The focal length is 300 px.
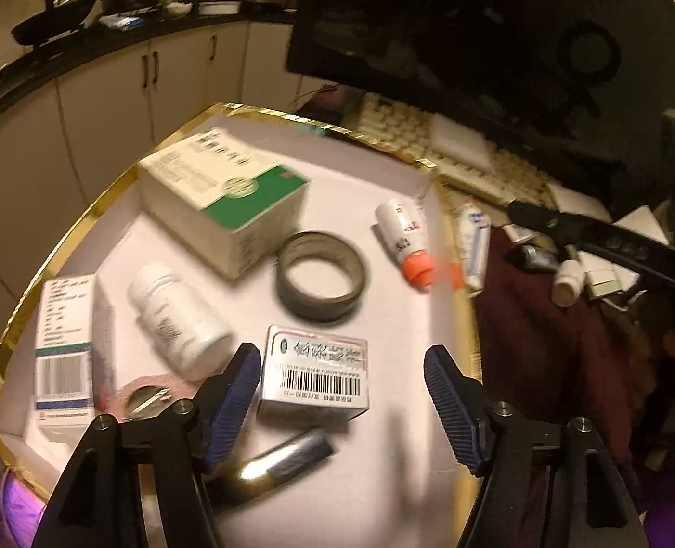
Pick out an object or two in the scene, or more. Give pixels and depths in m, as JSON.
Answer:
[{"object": "white tray", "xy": [393, 493], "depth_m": 0.119}, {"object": "orange-capped bottle", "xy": [405, 241], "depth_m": 0.212}, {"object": "tape roll", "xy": [321, 277], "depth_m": 0.194}, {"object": "silver barcode box", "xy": [315, 376], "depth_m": 0.117}]

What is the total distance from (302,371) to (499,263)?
232 millimetres

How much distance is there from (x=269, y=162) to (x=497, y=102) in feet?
1.054

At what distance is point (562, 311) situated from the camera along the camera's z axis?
248 mm

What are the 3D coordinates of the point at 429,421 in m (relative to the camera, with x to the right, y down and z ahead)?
(0.052, 0.084, 0.149)

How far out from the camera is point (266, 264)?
18.7 cm

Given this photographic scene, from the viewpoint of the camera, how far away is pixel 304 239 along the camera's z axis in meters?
0.186

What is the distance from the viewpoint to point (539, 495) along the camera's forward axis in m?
0.125

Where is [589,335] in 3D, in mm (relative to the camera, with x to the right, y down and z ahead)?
(283, 68, 239)

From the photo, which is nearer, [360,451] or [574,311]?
[360,451]

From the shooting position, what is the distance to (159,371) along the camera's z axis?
127mm

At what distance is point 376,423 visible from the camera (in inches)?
5.63

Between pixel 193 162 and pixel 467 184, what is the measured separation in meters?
0.272

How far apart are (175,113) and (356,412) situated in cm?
130.7

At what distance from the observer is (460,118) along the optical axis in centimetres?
33.9

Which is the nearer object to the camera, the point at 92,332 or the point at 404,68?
the point at 92,332

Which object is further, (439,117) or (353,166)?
(439,117)

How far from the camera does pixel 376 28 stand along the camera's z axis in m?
0.259
